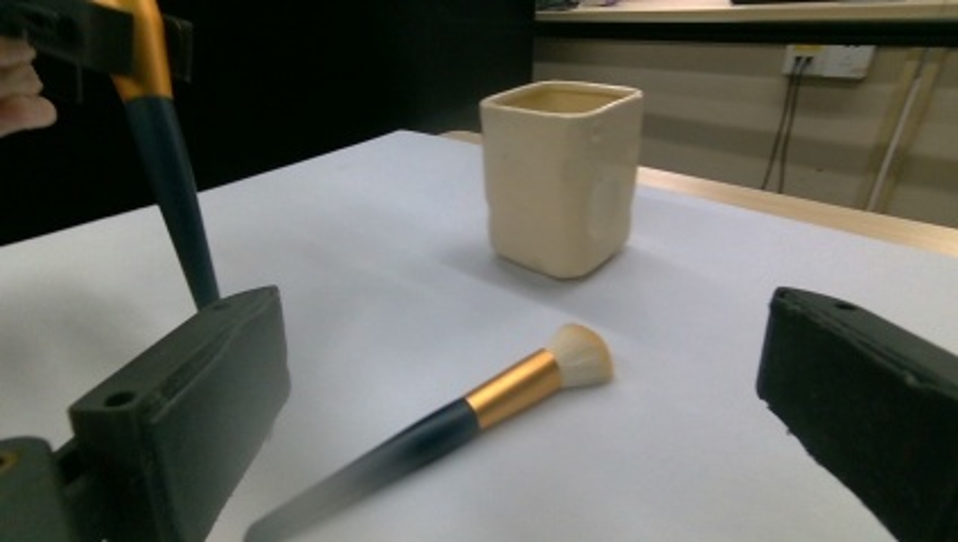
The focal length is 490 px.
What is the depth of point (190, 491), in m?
0.062
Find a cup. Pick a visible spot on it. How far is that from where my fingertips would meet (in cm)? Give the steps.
Where the fingertips would meet: pixel (516, 307), depth ≈ 11.2 cm
Cup: pixel (563, 172), depth ≈ 27.6 cm
Forward = object depth - fingertip depth = 27.6 - 11.2 = 16.4 cm
Right of the fingertips ≈ 4.0 cm
Down from the fingertips ≈ -6.4 cm
Distance = √(forward² + right² + down²) = √(16.4² + 4.0² + (-6.4)²) = 18.1 cm
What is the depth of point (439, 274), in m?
0.345
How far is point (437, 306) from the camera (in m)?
0.313
